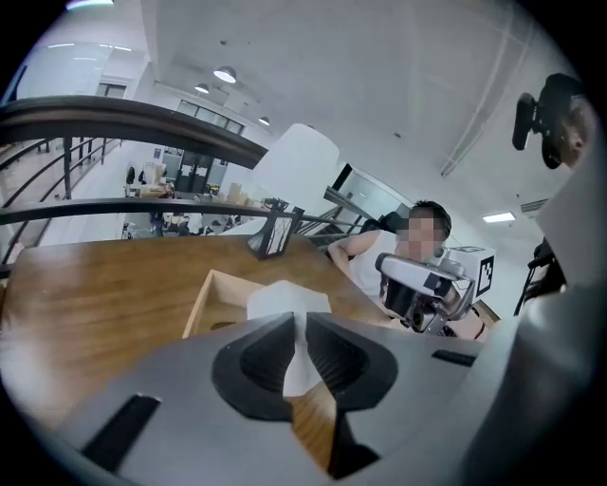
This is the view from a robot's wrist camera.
> What's the camera's distance to pixel (235, 258), in metres?
Maybe 0.36 m.
> Guess how far pixel (385, 162) is from the lens. Report lengths in metres.
I'd estimate 3.66 m.
> depth from camera for pixel (339, 177)
Report lengths in metres.
4.95 m, roughly.
> Can you tell how far pixel (397, 140) is from the camera, in metres?
2.78 m.
> What distance is pixel (332, 248) from the camera at, in metres?
The camera is 0.79 m from pixel (332, 248).
> Which has the larger depth value, pixel (397, 183) or pixel (209, 316)?
Pixel (397, 183) sits farther back.
